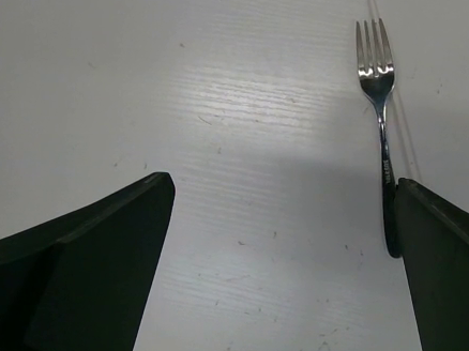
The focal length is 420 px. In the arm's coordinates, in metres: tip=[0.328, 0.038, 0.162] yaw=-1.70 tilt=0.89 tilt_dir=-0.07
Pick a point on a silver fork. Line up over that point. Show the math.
Silver fork: pixel (375, 58)
Spot straight below the gripper: (306, 162)
Offset right in the picture ≈ 0.048 m
Offset up in the picture ≈ 0.072 m
Picture right, in the arm's axes = (cos(yaw), sin(yaw)) = (cos(-1.70), sin(-1.70)) = (-0.129, -0.992)
Picture up, in the arm's axes = (-sin(yaw), cos(yaw)) = (0.992, -0.129)
Move = offset right × picture right + offset up × picture up = 0.048 × (-0.129, -0.992) + 0.072 × (0.992, -0.129) = (0.065, -0.057) m
Target = tip + move = (0.328, 0.038) + (0.065, -0.057) = (0.393, -0.019) m
Distance to move = √(0.065² + (-0.057)²) = 0.086 m
Already lined up (within 0.02 m)? 0.086 ≥ 0.02, so no
